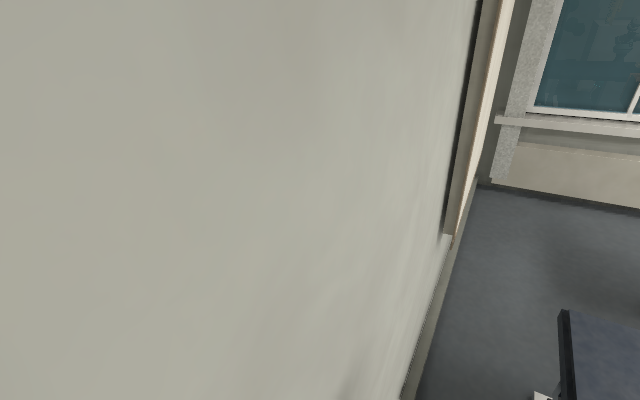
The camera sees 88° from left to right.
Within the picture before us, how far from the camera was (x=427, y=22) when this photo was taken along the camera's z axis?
0.619 meters

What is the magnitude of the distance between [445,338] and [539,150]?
202.0cm

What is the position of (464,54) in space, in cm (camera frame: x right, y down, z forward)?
(49.8, -50.2, 113.9)

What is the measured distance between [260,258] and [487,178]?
373.6cm

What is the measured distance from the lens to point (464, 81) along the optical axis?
4.259ft

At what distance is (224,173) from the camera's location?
23.0 cm

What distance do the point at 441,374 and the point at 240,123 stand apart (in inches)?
84.02

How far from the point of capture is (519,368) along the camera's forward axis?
191.6cm

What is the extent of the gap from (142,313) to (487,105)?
6.162ft

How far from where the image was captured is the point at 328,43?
316mm

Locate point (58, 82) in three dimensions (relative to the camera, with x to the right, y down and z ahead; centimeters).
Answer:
(-10.6, -4.8, 13.4)

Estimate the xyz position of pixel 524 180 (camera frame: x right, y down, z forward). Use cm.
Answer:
(199.2, -19.0, 321.6)

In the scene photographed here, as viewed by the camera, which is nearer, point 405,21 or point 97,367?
point 97,367

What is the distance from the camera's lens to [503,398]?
1.788 meters

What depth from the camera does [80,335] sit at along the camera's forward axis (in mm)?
164

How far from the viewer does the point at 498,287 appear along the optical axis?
95.07 inches

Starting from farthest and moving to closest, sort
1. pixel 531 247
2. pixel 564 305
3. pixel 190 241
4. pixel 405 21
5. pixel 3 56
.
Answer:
pixel 531 247, pixel 564 305, pixel 405 21, pixel 190 241, pixel 3 56

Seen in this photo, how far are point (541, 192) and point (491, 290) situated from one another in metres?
1.555

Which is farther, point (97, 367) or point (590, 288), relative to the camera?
point (590, 288)

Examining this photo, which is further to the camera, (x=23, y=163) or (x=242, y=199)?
(x=242, y=199)

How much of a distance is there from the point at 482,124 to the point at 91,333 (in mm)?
1824

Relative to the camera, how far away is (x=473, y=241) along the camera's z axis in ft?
9.332

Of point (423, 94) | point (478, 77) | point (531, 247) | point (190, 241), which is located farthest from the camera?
point (531, 247)
